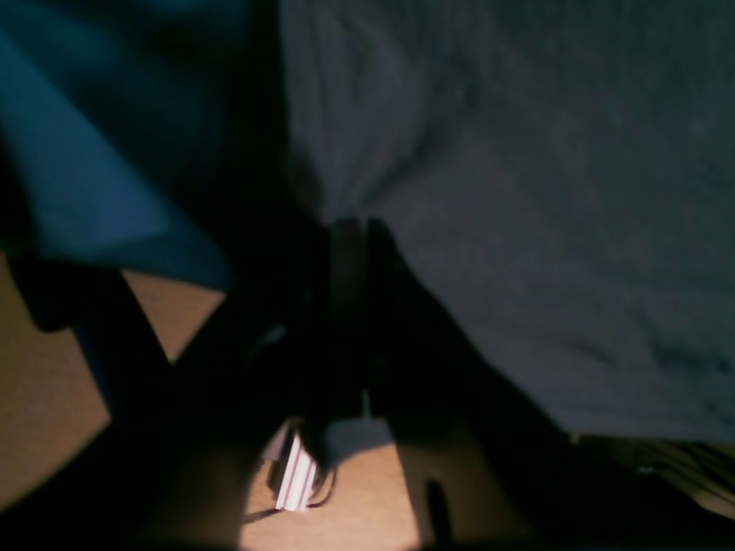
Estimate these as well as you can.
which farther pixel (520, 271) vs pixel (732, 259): pixel (732, 259)
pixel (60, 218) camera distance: 4 inches
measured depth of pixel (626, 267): 7 inches
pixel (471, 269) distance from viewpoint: 6 inches
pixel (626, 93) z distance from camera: 7 inches
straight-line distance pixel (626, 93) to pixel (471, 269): 3 inches
